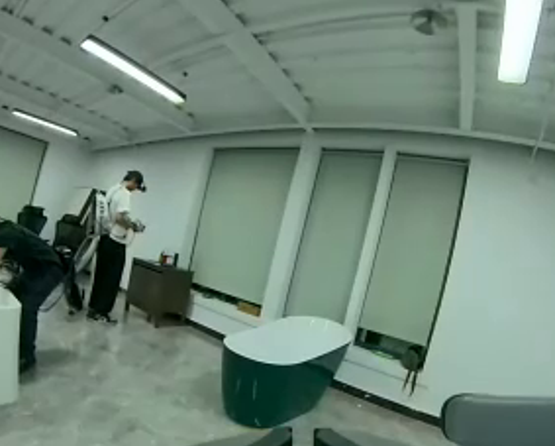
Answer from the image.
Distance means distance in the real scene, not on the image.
Q1. Estimate the distance that separates pixel (454, 146) and pixel (420, 445).
A1. My estimate is 2.75m.

Q2. Give the pixel coordinates of the dark green bathtub.
A2. (285, 368)

